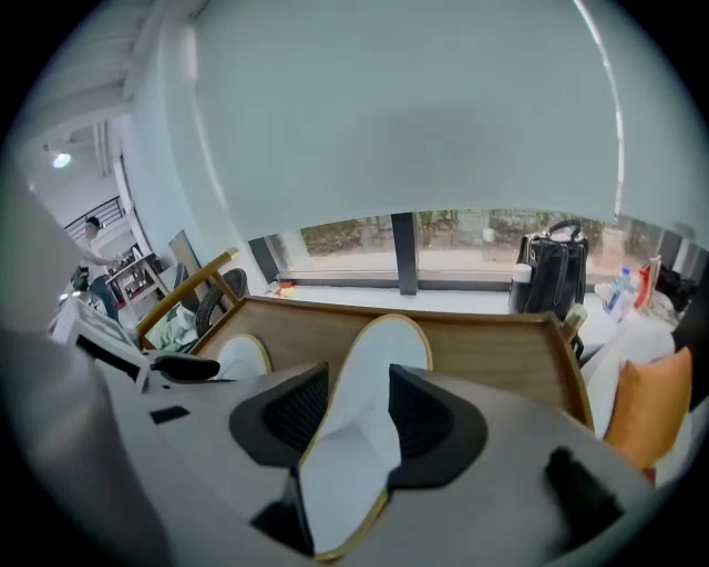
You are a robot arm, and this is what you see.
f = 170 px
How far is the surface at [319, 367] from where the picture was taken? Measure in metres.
approximately 0.097 metres
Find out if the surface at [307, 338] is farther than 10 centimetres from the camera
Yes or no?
yes
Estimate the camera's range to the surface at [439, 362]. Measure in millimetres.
approximately 179 millimetres
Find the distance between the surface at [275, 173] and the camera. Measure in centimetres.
approximately 57.0 centimetres
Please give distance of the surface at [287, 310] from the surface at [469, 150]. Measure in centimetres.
approximately 61.6 centimetres
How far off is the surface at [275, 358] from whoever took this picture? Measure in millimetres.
approximately 243 millimetres
